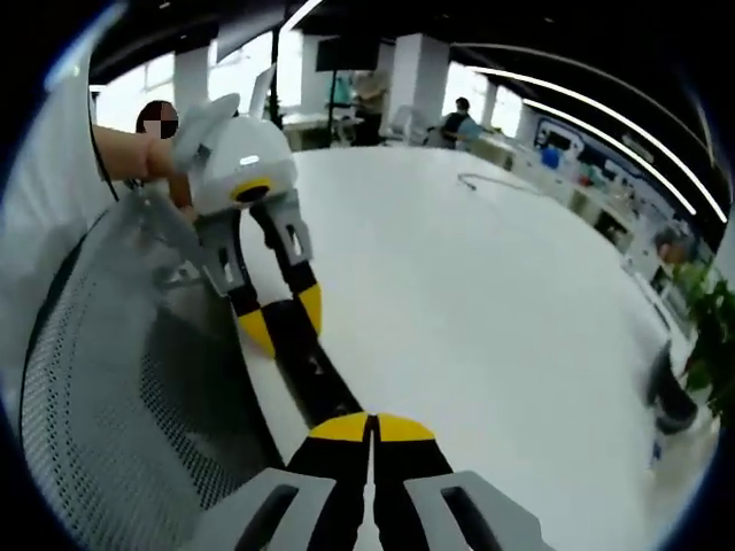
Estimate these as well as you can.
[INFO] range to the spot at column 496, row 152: 2.490 meters.
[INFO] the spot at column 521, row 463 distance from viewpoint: 0.142 meters.
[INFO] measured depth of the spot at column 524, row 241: 0.408 meters.
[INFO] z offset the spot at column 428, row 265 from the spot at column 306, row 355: 0.126 meters.
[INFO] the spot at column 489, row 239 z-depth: 0.388 meters.
